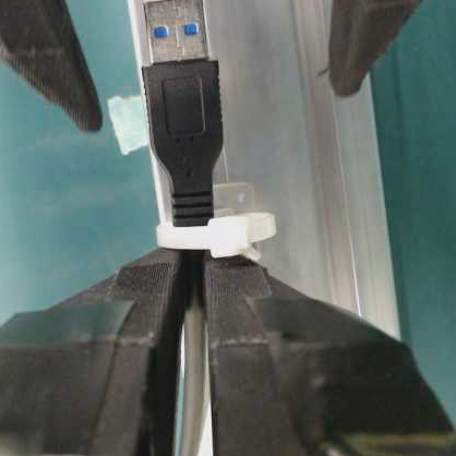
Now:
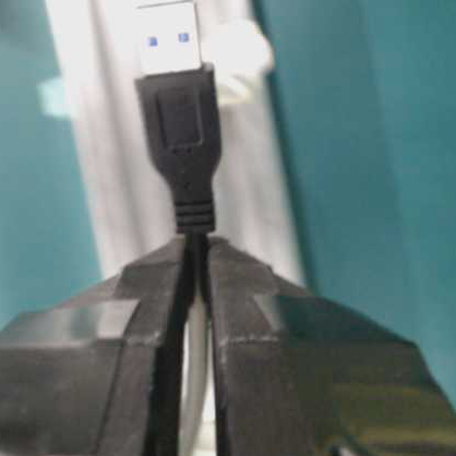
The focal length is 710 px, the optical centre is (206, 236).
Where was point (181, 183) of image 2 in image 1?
moved
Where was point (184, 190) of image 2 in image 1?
moved
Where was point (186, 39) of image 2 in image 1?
moved
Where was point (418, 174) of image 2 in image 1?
out of view
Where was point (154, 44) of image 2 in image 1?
moved
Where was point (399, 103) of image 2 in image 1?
out of view
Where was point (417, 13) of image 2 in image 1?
out of view
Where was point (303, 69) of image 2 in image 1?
out of view
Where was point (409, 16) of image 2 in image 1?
out of view
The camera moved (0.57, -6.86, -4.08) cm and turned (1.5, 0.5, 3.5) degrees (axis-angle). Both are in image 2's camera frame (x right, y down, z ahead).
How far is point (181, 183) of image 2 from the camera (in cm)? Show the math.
Match in image 1: it moved, so can't triangulate
Depth by eye ≈ 15.4 cm
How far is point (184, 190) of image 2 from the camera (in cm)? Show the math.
Match in image 1: it moved, so can't triangulate
Depth by eye ≈ 15.4 cm
